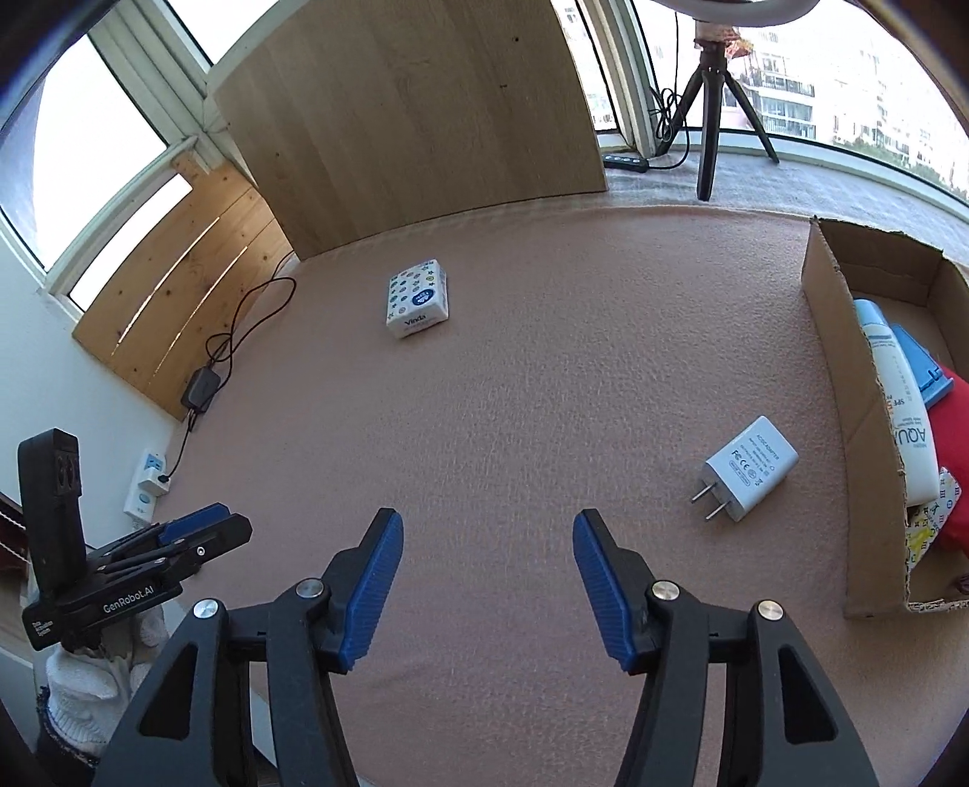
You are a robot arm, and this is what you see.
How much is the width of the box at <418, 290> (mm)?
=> Maybe 58mm.
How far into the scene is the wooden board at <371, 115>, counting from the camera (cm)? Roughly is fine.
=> Approximately 35cm.
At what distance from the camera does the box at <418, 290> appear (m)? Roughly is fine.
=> I'd estimate 0.33m.
